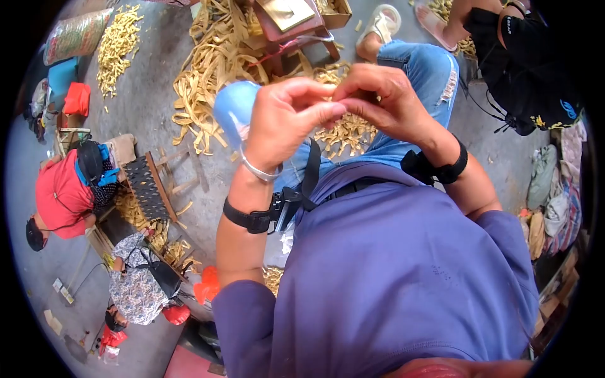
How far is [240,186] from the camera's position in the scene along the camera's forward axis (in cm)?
21.5

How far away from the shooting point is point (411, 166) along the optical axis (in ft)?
0.852

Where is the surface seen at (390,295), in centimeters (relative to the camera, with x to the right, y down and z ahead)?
(8.2, 9.9, 14.1)

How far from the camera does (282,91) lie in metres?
0.174

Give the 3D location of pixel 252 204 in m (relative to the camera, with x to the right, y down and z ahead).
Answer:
(-0.058, 0.022, 0.227)

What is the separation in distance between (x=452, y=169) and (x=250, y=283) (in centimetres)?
31.5

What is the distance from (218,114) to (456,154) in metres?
0.386

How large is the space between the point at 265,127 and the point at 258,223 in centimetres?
12.7

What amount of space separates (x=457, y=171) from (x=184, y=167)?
1.150m

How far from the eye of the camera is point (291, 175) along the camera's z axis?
38.7cm

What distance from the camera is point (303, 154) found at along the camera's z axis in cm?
40.5

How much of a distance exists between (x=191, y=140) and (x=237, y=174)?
84.0 cm

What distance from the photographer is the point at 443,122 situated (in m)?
0.297

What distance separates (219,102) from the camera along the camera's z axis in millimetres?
310

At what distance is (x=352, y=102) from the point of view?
0.616 ft

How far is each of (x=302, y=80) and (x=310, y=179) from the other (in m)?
0.225

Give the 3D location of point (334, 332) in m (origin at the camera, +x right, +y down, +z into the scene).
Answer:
(0.030, 0.129, 0.132)

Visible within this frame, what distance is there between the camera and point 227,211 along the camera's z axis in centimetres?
23.9
